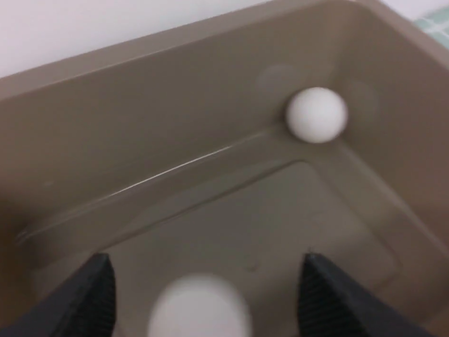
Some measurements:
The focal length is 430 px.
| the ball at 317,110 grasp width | 4 cm |
